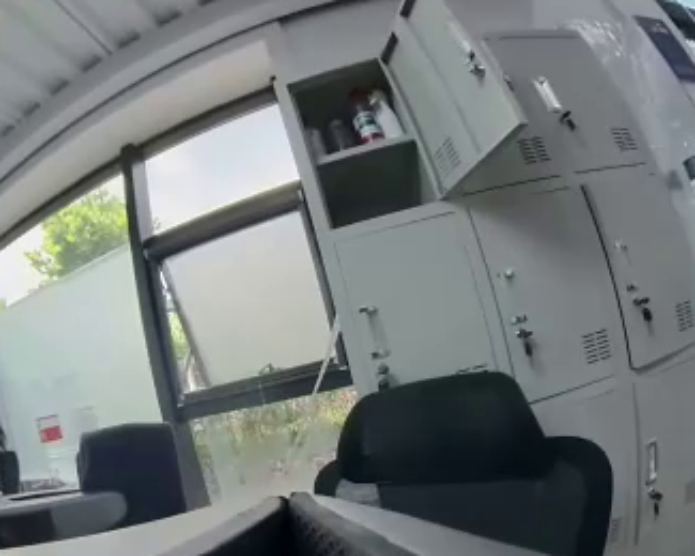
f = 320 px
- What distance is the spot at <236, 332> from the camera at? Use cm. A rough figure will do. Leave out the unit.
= 152
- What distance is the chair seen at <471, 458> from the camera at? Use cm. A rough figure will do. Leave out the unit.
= 48
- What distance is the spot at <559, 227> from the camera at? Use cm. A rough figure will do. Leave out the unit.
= 69
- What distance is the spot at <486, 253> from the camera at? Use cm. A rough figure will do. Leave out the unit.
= 69
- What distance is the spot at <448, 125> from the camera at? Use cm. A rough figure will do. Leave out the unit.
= 66
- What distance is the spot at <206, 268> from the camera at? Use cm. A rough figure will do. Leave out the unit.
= 157
